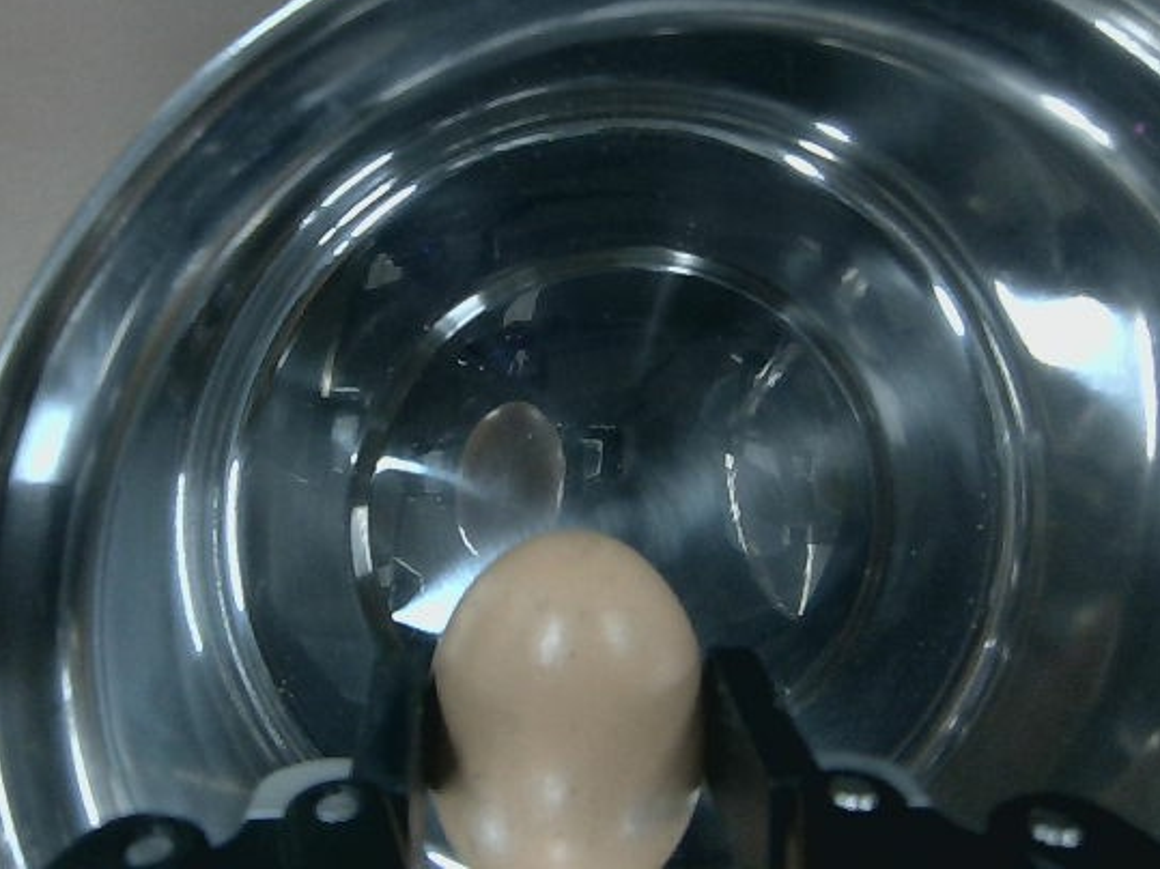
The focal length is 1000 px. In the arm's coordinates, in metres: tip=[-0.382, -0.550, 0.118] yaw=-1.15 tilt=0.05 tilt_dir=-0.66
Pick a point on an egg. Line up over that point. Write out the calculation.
Egg: at (569, 652)
Where the gripper would land: (563, 713)
Offset right in the image: about -0.001 m
Offset up in the image: about 0.019 m
Image right, in the arm's axes = (cos(yaw), sin(yaw)) = (cos(-1.15), sin(-1.15)) = (0.408, -0.913)
Image up, in the arm's axes = (-sin(yaw), cos(yaw)) = (0.913, 0.408)
Move = offset right * image right + offset up * image up = -0.001 * (0.408, -0.913) + 0.019 * (0.913, 0.408) = (0.017, 0.009) m
New position = tip + move = (-0.382, -0.550) + (0.017, 0.009) = (-0.365, -0.541) m
Length of the move = sqrt(0.017^2 + 0.009^2) = 0.019 m
Lined up already (within 0.02 m)? 0.019 < 0.02, so yes
